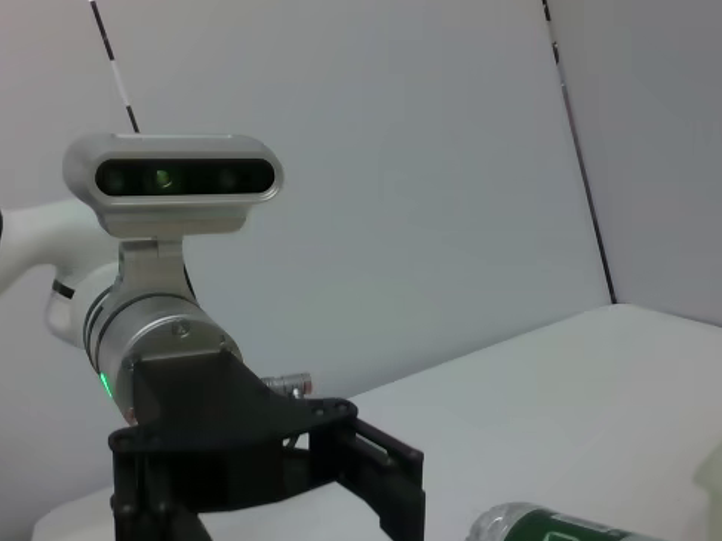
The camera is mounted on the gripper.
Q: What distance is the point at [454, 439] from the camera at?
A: 70.0 centimetres.
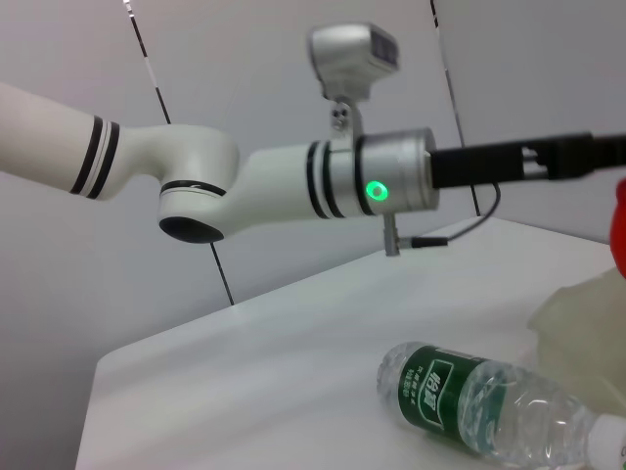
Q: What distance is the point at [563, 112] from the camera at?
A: 67.5 centimetres.
